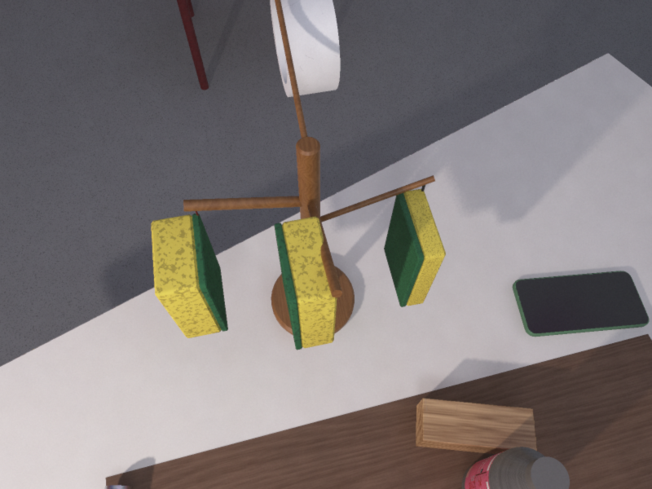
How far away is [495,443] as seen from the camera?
1.719 feet

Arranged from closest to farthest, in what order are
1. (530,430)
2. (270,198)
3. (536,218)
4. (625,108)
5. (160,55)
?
1. (270,198)
2. (530,430)
3. (536,218)
4. (625,108)
5. (160,55)

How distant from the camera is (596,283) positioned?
65.4cm

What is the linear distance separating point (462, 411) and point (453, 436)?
0.091 feet

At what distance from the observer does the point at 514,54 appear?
5.888 ft

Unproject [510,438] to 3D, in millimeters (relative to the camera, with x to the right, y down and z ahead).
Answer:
(192, 202, 527)

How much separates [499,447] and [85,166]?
1.432 meters

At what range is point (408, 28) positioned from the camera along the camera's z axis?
1.856 metres

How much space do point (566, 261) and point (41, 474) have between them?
2.237ft

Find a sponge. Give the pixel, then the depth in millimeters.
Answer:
(413, 248), 444 millimeters

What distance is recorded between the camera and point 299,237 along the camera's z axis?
1.292ft

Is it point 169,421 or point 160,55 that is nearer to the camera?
point 169,421

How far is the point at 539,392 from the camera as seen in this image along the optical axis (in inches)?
23.36

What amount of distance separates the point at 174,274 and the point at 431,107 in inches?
56.26

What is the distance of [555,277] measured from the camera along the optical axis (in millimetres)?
657

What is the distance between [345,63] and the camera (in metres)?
1.762

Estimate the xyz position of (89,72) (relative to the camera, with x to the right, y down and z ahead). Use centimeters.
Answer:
(-81.0, -58.9, 173.0)

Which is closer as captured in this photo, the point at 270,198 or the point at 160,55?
the point at 270,198

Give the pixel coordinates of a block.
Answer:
(473, 426)
